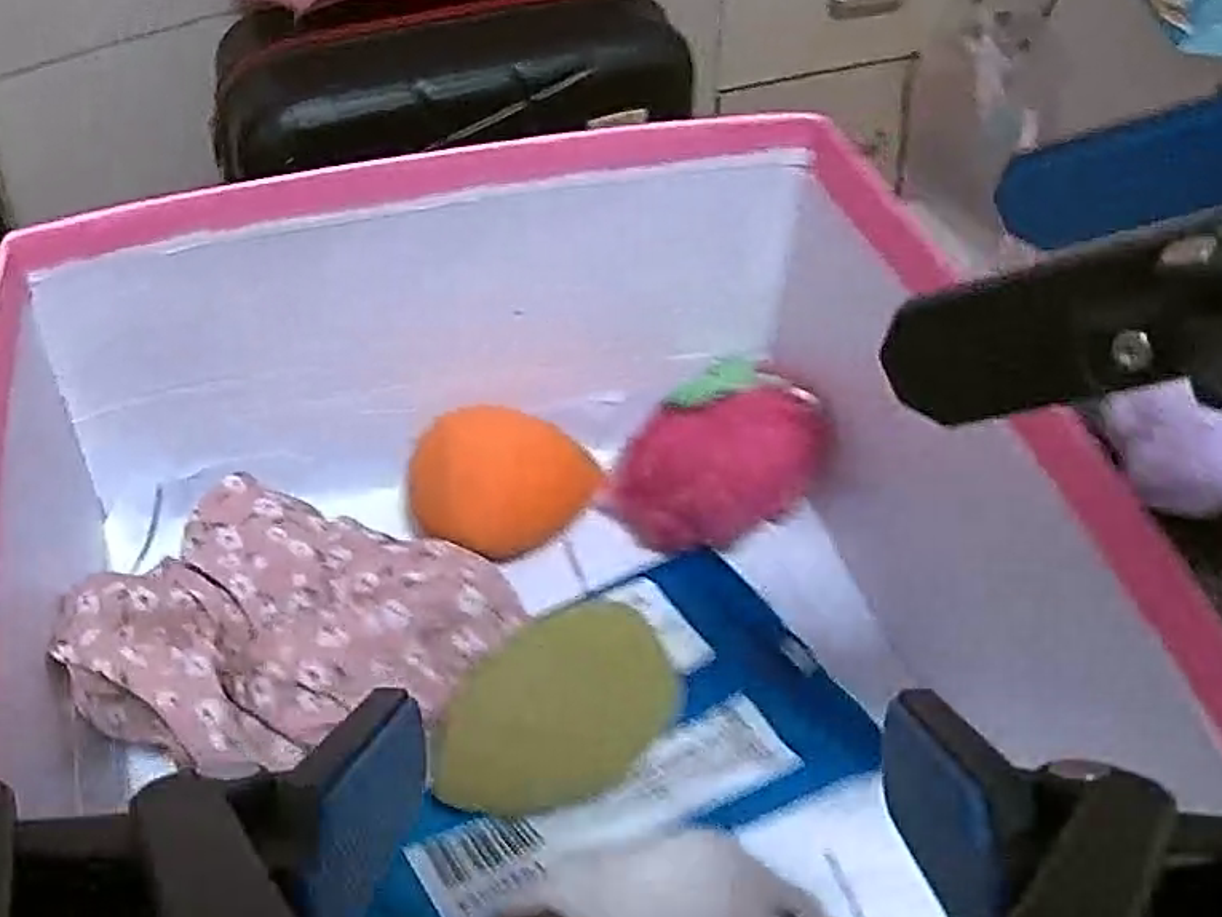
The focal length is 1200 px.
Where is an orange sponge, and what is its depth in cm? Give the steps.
Position in the image: (500, 478)
Edge pixels: (412, 450), (581, 513)
Span in pixels = √((581 − 412)² + (513 − 450)²) = 180 px
True span ≈ 4.8 cm
Depth = focal length × true span ÷ span in pixels = 1200 × 4.8 ÷ 180 = 32.0 cm
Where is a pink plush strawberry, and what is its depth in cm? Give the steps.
Position in the image: (733, 472)
Edge pixels: (644, 545), (797, 385)
Span in pixels = √((797 − 644)² + (545 − 385)²) = 221 px
True span ≈ 5.9 cm
Depth = focal length × true span ÷ span in pixels = 1200 × 5.9 ÷ 221 = 32.0 cm
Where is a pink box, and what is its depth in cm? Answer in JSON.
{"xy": [401, 189], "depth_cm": 27.2}
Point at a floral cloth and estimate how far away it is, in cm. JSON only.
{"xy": [272, 625], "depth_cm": 24.8}
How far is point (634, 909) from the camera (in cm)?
18.3
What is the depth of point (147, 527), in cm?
31.1
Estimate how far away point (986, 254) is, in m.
1.299
